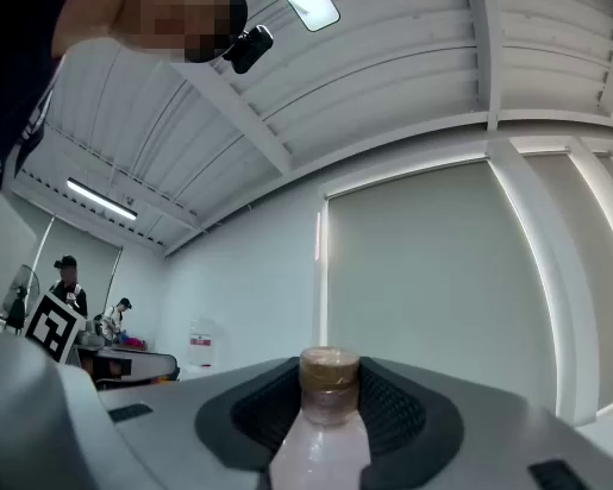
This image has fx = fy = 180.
Has the spot at pixel (307,300) got more than 1.7 meters of space between it and the camera? Answer yes or no. -> No.
Which of the spot at pixel (389,146) and the spot at pixel (439,318) is at the front, depth-wise? -> The spot at pixel (439,318).
How far away does the spot at pixel (398,330) sit from the point where this was shot? -> 0.97 meters.
